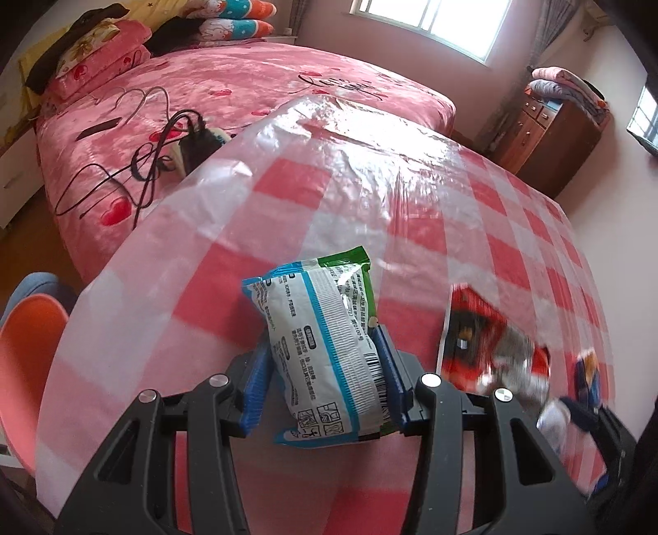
The range from the camera to the surface at (275, 103) is 51 centimeters.
Of the surface at (229, 186) and the surface at (302, 298), the more distant from the viewpoint is the surface at (229, 186).
Judging by eye, the surface at (249, 264) is 15 centimeters from the camera.
From the viewpoint of this photo, the surface at (152, 312) is 11 centimeters away.
Checking the surface at (281, 383) against the surface at (230, 266), the one with less depth is the surface at (281, 383).
